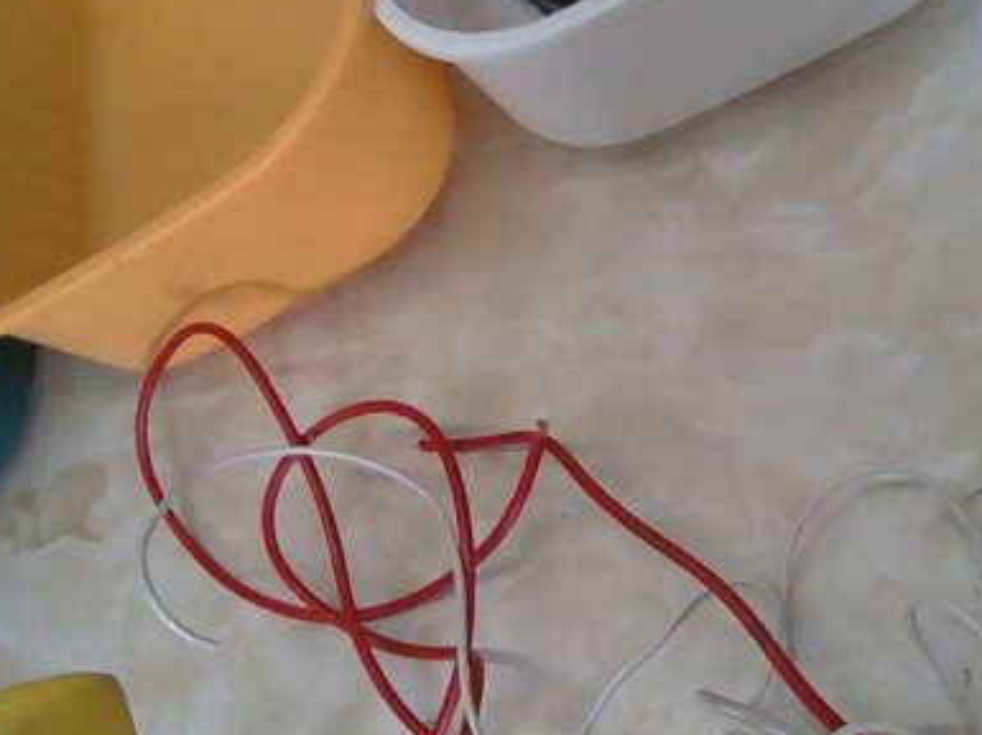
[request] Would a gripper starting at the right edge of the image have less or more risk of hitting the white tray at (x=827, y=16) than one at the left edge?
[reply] more
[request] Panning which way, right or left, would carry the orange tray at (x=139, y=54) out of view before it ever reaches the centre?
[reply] right
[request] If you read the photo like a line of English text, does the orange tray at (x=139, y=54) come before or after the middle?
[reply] before
